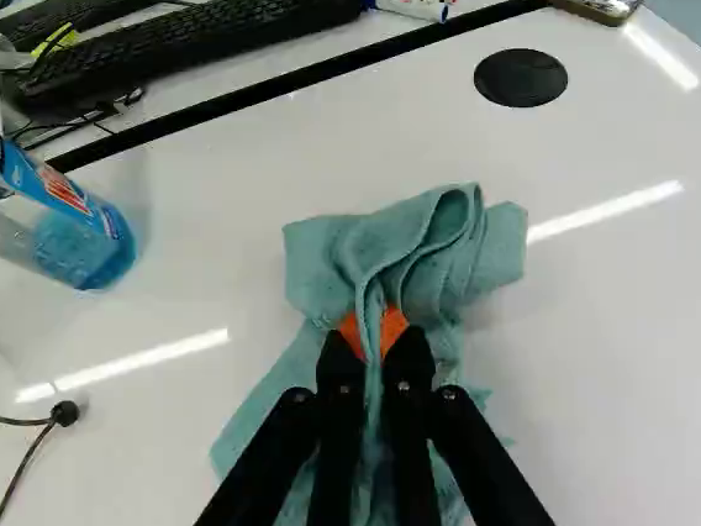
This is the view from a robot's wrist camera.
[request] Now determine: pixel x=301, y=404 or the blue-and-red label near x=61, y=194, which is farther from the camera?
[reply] the blue-and-red label near x=61, y=194
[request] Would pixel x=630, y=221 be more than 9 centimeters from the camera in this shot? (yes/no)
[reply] yes
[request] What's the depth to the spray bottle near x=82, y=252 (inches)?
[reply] 9.6 inches
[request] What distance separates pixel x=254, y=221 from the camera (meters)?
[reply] 0.276 meters
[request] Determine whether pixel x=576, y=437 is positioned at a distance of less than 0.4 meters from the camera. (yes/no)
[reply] yes
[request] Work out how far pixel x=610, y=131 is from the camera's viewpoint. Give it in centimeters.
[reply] 24.6 centimeters
